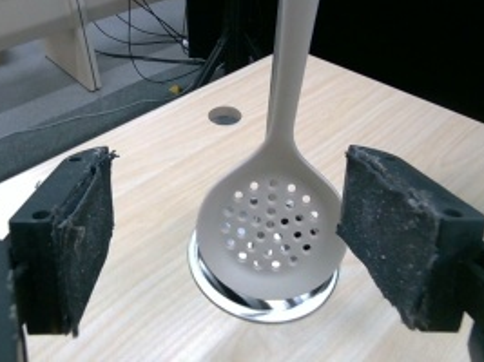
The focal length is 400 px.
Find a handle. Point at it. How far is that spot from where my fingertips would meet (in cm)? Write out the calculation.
Where the fingertips would meet: pixel (231, 171), depth ≈ 11.4 cm
Handle: pixel (303, 8), depth ≈ 17.7 cm
Forward = object depth - fingertip depth = 17.7 - 11.4 = 6.3 cm
Right of the fingertips ≈ 3.8 cm
Down from the fingertips ≈ -6.9 cm
Distance = √(forward² + right² + down²) = √(6.3² + 3.8² + (-6.9)²) = 10.1 cm
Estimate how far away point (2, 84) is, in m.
1.798
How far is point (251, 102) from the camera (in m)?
0.614
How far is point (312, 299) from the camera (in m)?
0.353
